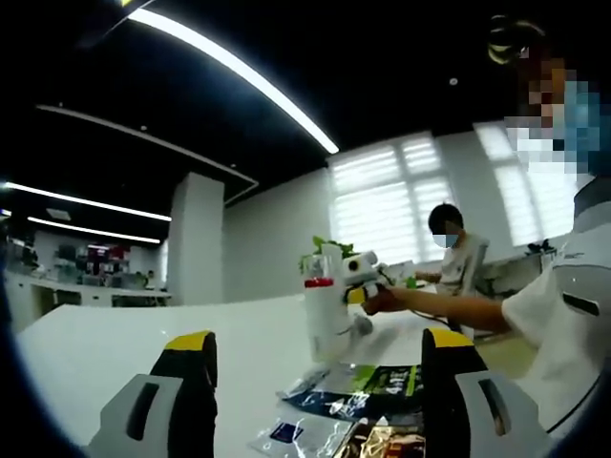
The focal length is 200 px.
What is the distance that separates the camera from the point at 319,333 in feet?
0.912

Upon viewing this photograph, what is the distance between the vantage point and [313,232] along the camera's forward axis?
9.695 ft

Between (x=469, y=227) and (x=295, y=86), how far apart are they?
261.7 cm

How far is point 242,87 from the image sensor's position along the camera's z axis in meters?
1.678

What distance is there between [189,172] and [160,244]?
3706mm

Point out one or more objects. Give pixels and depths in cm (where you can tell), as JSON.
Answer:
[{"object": "white table", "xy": [105, 339]}, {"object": "white bottle", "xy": [323, 320], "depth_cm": 28.0}]

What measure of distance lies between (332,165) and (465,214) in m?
2.069

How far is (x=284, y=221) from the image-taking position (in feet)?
10.653

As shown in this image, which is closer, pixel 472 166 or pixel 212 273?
pixel 472 166

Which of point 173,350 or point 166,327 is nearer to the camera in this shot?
point 173,350

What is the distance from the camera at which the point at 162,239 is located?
482.0cm

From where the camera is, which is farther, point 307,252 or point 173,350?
point 307,252

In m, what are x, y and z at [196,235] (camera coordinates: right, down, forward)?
(-1.735, -0.086, 2.583)

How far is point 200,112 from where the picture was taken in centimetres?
184.2

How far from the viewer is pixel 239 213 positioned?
389.8cm

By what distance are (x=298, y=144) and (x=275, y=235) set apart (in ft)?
4.945

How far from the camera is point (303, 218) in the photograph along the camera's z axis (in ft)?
10.103

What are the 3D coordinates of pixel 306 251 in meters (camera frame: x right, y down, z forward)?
(-0.125, 0.151, 2.952)
